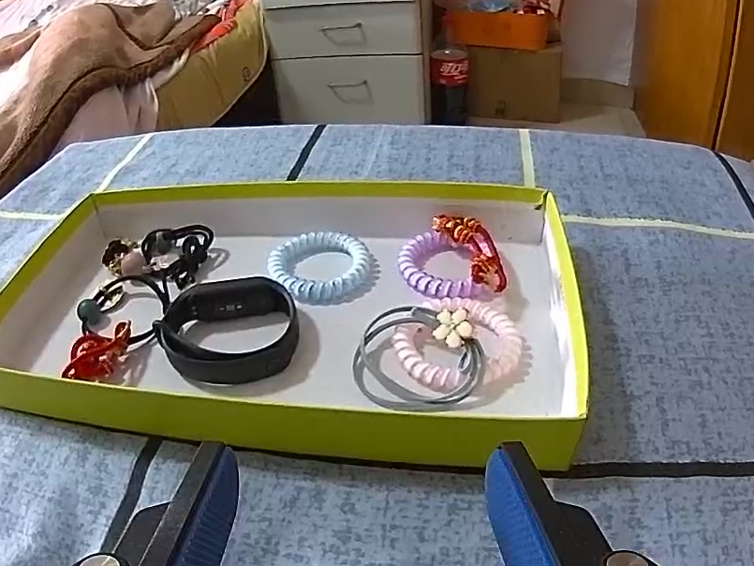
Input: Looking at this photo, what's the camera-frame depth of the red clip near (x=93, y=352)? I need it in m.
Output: Approx. 0.241 metres
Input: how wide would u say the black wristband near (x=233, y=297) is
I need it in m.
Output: Approx. 0.065 metres
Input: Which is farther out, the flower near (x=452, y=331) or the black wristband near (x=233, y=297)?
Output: The black wristband
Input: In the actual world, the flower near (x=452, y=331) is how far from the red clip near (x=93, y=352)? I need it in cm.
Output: Approx. 15.9 centimetres
